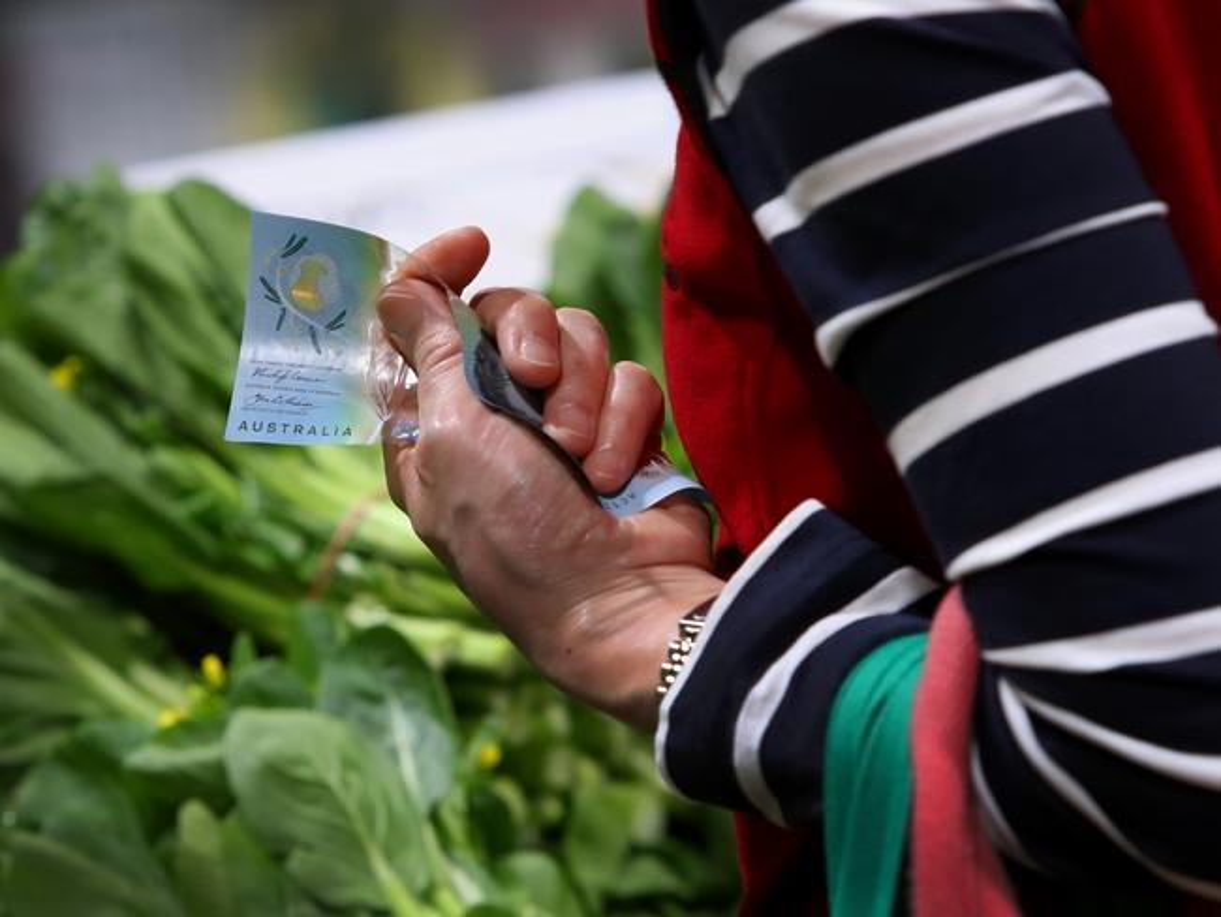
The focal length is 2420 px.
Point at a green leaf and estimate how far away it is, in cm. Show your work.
Position in the image: (327, 808)
Edges: (237, 713), (419, 912)
Size in the image = √((419 - 237)² + (912 - 713)²) = 270 px
Real size ≈ 9.0 cm
Depth = focal length · real size / size in the image = 2420 · 9.0 / 270 = 80.7 cm
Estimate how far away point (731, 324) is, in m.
0.537
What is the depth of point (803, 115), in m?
0.471
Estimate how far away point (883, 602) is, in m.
0.517
